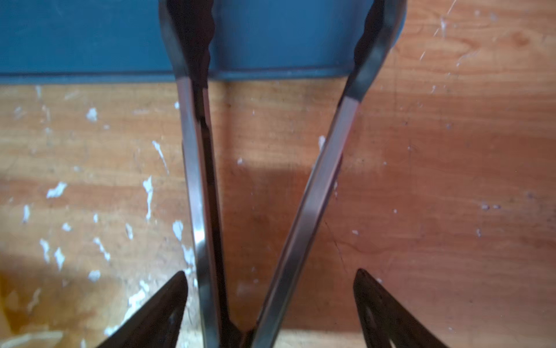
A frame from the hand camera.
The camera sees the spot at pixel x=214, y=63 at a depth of 11.2 cm.
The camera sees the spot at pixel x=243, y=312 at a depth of 10.7 cm.
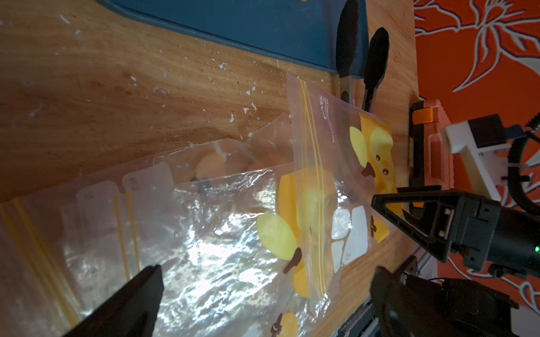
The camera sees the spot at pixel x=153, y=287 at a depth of 9.2 cm.
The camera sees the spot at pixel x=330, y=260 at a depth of 20.7 cm.
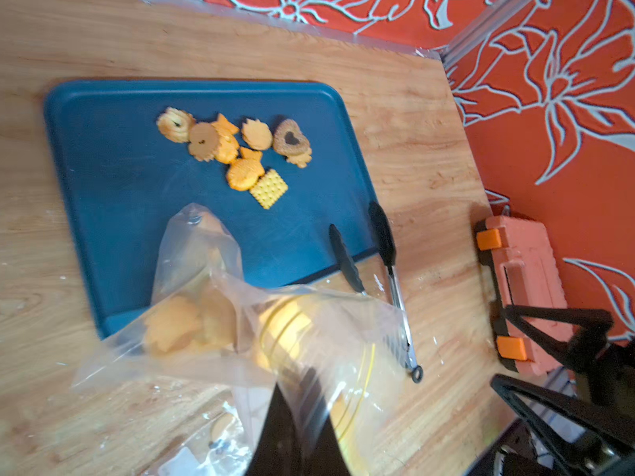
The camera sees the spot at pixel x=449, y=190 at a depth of 56.2 cm.
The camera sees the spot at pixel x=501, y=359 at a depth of 52.9 cm.
